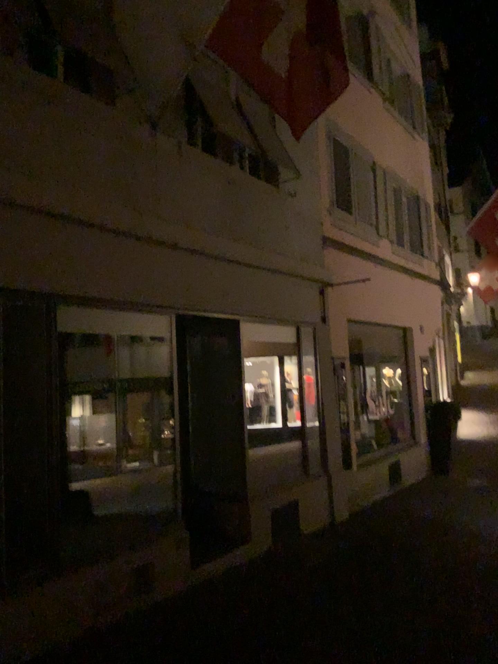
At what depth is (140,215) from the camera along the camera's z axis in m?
4.59

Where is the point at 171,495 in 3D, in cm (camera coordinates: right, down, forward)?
(-65, 144, 467)

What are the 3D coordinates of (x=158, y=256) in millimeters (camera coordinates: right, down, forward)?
(-768, -582, 4727)

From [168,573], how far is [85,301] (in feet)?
7.55

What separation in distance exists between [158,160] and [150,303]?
51.3 inches

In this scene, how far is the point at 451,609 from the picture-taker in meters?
4.25

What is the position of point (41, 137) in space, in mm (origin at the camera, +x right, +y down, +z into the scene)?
(-1428, -1296, 3820)

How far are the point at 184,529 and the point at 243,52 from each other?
391 cm

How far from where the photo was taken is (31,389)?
3.62 m

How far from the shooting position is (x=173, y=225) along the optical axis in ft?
16.1

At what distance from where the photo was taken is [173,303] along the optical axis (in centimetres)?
484

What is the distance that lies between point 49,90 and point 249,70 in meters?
1.50

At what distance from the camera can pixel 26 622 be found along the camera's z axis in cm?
341

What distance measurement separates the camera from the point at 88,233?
4121mm

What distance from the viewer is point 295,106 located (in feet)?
12.8

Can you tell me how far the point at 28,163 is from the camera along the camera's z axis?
12.1ft
